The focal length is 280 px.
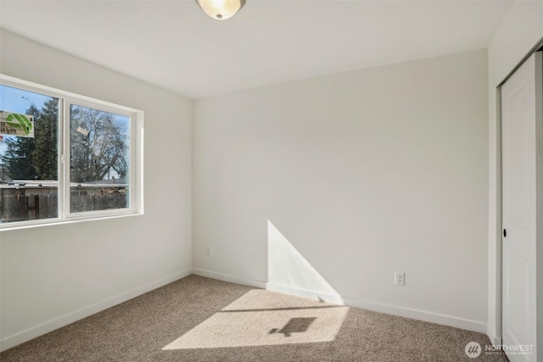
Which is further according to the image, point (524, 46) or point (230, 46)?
point (230, 46)

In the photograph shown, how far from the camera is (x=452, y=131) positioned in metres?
2.60

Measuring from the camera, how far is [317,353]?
7.20ft

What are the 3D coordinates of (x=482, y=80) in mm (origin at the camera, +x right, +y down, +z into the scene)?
(1876, -891, 2494)

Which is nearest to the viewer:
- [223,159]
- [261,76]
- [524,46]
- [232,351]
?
[524,46]

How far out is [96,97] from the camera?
2928 millimetres

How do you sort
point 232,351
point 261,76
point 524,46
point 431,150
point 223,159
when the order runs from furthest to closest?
point 223,159, point 261,76, point 431,150, point 232,351, point 524,46

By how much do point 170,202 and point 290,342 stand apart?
237cm

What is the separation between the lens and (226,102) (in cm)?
384

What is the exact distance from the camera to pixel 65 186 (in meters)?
2.77

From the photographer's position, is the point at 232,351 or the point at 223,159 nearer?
the point at 232,351

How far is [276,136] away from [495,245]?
240 centimetres

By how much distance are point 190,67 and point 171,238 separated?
2231 millimetres

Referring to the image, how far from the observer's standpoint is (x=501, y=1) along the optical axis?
6.10 feet

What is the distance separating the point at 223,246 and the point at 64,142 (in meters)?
2.18

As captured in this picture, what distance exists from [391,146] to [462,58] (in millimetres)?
979

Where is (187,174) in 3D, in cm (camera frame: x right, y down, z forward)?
(-122, -10, 409)

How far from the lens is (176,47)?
8.34ft

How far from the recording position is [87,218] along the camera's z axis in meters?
2.96

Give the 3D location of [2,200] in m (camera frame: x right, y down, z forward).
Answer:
(-2.24, 0.16, 2.34)

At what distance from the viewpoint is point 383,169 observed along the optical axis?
288 cm

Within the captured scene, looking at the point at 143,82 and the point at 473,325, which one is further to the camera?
the point at 143,82

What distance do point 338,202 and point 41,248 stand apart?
2870mm
